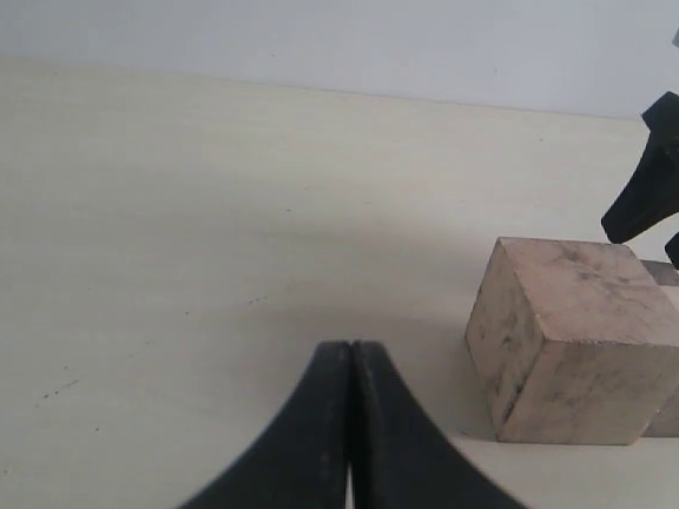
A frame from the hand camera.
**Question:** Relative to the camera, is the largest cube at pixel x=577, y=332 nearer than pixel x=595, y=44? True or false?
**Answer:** true

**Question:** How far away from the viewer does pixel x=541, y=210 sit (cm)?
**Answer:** approx. 50.5 centimetres

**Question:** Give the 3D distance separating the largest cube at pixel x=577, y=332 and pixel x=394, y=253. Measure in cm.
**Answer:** approx. 18.6 centimetres

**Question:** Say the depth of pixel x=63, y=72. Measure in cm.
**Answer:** approx. 63.2 centimetres

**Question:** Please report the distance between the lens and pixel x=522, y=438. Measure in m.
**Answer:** approx. 0.313 metres

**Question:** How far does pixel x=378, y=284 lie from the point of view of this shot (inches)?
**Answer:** approx. 16.0 inches

